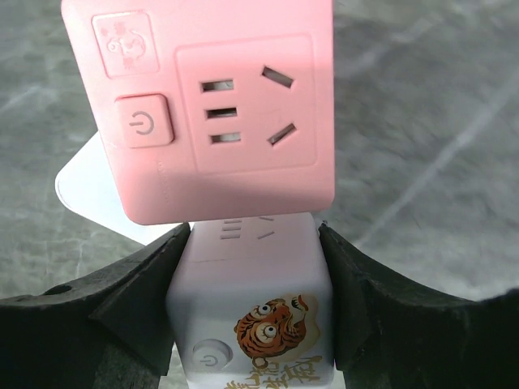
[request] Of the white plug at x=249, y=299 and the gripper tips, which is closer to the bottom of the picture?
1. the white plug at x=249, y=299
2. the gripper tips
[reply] 1.
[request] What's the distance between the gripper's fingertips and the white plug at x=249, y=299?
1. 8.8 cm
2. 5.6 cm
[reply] 2.
